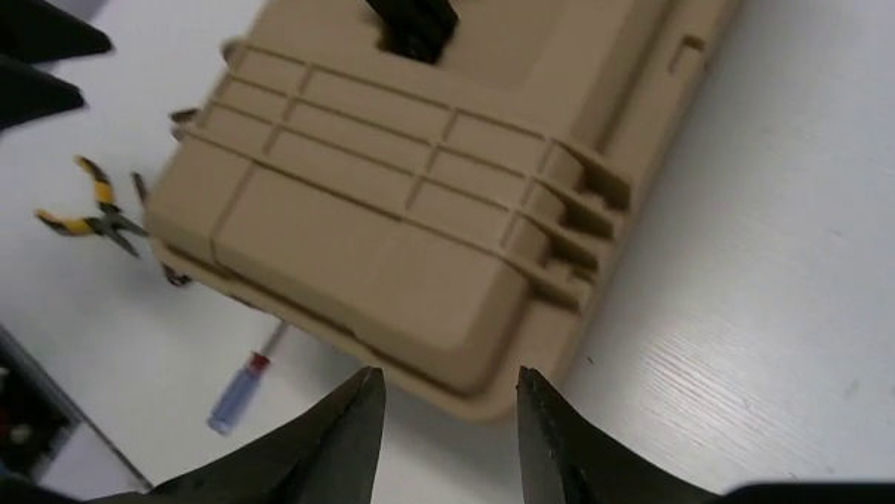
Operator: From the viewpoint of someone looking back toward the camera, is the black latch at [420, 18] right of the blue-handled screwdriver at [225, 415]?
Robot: No
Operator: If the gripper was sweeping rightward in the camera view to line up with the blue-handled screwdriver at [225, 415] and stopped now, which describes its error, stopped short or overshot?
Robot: Overshot
